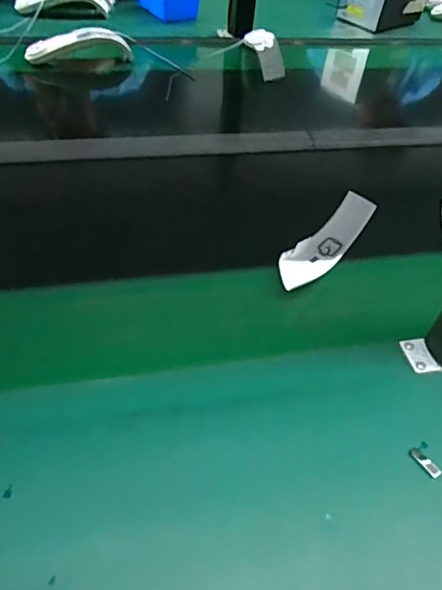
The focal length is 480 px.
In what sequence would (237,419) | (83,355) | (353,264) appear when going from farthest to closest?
(353,264)
(83,355)
(237,419)

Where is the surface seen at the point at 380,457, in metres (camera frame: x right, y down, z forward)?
(0.137, 0.140, 0.414)

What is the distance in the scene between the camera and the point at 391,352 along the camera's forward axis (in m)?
0.503

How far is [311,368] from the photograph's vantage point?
1.517ft

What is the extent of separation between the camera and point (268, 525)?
36.7 centimetres

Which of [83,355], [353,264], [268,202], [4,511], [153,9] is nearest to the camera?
[4,511]

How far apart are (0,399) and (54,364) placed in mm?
108

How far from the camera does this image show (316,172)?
1.030 meters

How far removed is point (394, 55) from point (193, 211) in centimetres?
75.8

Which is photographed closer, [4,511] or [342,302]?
[4,511]

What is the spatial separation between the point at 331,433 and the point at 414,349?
148mm

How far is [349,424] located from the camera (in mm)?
430

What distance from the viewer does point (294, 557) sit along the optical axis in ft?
1.162

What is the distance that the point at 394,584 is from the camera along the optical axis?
0.353 metres

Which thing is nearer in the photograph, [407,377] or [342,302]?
[407,377]

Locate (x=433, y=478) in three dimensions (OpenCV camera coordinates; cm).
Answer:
(18.0, 15.6, 40.7)

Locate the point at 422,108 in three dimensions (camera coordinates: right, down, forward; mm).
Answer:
(750, -693, 1854)

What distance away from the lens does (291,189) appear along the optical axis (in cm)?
103.8

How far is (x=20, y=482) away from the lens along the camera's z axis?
0.374 meters

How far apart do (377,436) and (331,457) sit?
50mm

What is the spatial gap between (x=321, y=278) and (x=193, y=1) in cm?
91.4

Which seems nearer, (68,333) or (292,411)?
(292,411)

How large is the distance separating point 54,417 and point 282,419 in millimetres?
198
